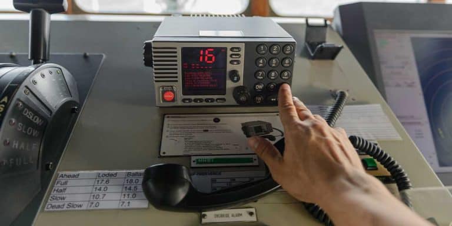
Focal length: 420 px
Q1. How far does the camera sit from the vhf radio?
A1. 0.72 m.

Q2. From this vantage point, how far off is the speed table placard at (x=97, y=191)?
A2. 0.62 m.

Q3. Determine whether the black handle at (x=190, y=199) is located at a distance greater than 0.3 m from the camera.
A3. Yes.

